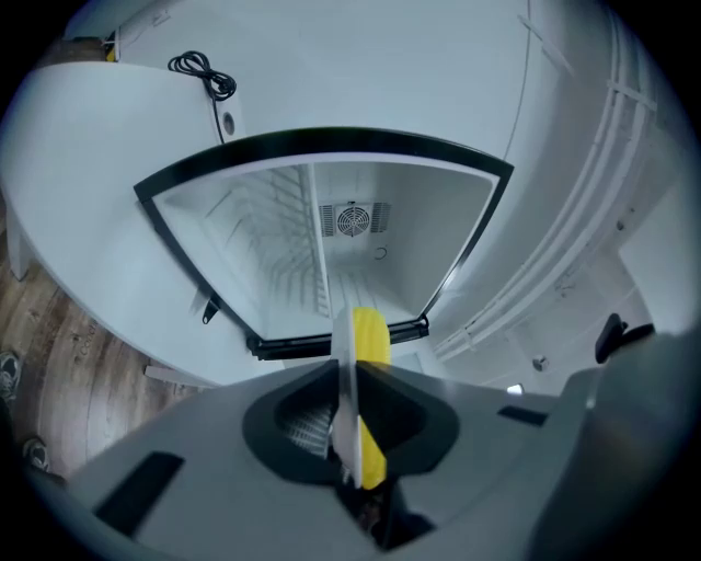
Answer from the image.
Hey, which is nearer the camera, the corn at pixel <371, 341> or the spot at pixel <483, 328>? Return JSON. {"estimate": "corn at pixel <371, 341>"}
Hey, which is nearer the camera, the spot at pixel <434, 140> or the spot at pixel <380, 405>? Return JSON. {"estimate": "spot at pixel <380, 405>"}
Hey, which is nearer the camera, the spot at pixel <423, 168> or the spot at pixel <367, 152>? Return JSON. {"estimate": "spot at pixel <367, 152>"}
Find the distance between the spot at pixel <325, 255> and the camera. Measure in meters. Round it. Return JSON. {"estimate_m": 0.47}
